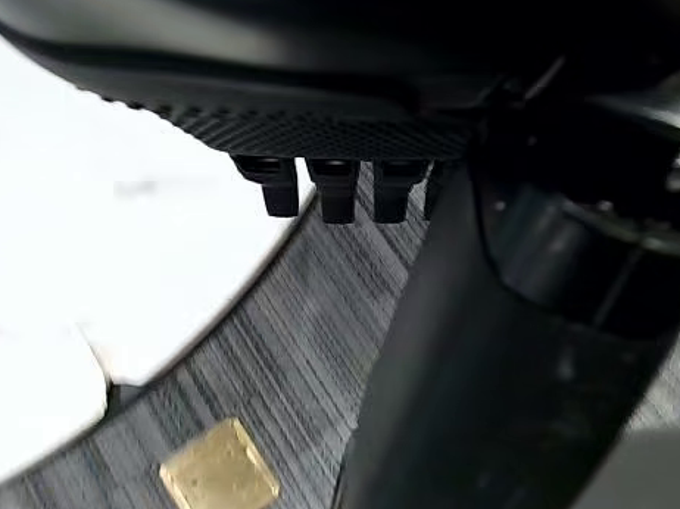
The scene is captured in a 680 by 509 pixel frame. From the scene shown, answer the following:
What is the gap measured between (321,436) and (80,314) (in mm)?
401

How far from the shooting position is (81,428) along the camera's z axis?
24.1 cm

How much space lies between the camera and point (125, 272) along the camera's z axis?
0.26 m

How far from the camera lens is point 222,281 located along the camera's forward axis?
253mm

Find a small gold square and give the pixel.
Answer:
[221, 481]

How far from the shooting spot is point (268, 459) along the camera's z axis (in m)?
0.58

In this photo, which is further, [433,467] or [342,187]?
[342,187]

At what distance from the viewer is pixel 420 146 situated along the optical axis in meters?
0.07

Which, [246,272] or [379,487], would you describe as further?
[246,272]

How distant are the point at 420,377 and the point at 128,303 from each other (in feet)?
0.76

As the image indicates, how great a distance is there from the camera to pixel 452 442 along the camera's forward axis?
59 mm

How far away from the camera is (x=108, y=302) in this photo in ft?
0.84

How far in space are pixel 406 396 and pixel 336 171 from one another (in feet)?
0.29

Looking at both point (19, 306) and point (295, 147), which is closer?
point (295, 147)

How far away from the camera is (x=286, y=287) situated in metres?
0.63

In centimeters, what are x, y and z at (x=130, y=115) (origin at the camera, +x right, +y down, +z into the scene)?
(-12.5, -8.4, 28.3)

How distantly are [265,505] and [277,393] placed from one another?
0.14 metres

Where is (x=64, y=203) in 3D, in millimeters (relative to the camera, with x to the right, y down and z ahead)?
(-158, -29, 271)
